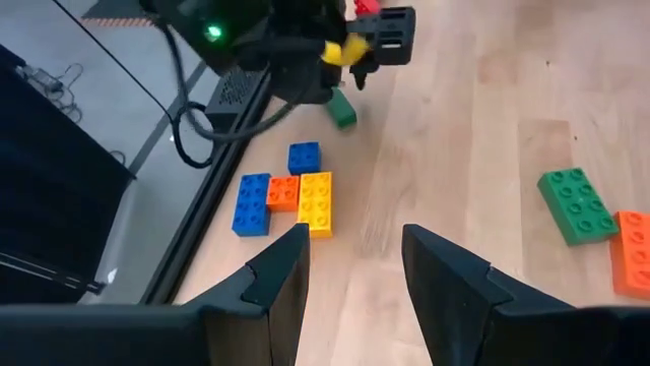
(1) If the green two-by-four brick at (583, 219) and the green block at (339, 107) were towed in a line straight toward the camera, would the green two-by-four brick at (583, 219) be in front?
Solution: yes
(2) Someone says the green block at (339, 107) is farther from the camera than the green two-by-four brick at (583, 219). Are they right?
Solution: yes
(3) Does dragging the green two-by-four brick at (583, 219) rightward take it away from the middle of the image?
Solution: yes
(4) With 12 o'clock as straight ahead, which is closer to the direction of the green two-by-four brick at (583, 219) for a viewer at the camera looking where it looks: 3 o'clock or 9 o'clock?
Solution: 3 o'clock
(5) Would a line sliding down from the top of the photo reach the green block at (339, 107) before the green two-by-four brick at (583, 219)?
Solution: yes
